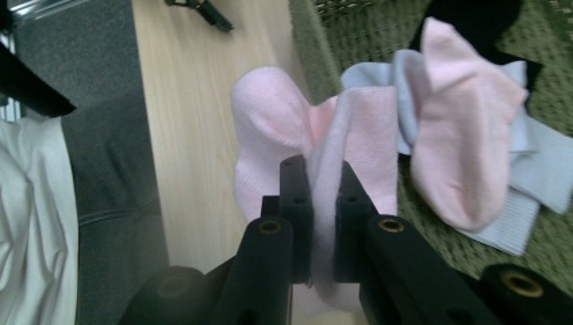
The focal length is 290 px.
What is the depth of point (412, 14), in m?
0.308
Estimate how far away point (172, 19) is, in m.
0.350
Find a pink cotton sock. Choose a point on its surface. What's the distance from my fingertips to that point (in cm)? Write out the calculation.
Where the fingertips would meet: pixel (309, 179), depth ≈ 11.2 cm
Pink cotton sock: pixel (460, 156), depth ≈ 23.4 cm
Forward = object depth - fingertip depth = 23.4 - 11.2 = 12.2 cm
Right of the fingertips ≈ 13.0 cm
Down from the fingertips ≈ -1.1 cm
Total distance = sqrt(forward^2 + right^2 + down^2) = sqrt(12.2^2 + 13.0^2 + (-1.1)^2) = 17.9 cm
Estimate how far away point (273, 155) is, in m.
0.119
